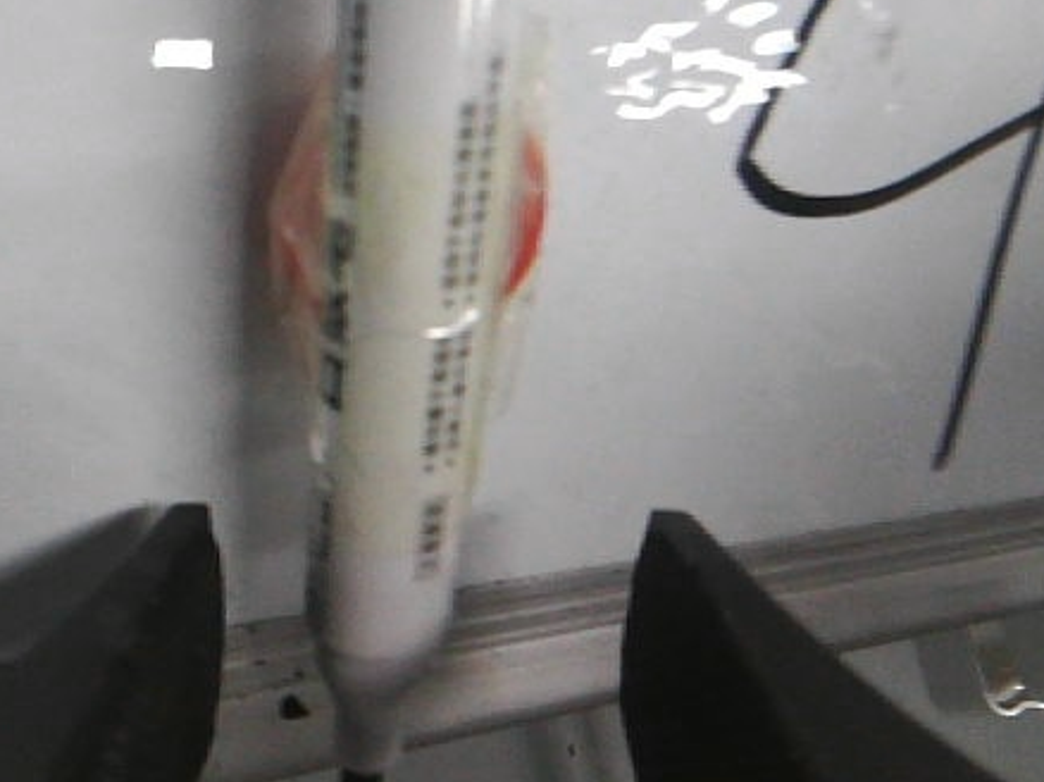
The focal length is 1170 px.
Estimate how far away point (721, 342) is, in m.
0.158
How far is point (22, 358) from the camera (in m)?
0.119
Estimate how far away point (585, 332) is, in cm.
14.8
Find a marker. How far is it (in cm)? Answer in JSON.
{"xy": [425, 132], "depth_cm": 9.8}
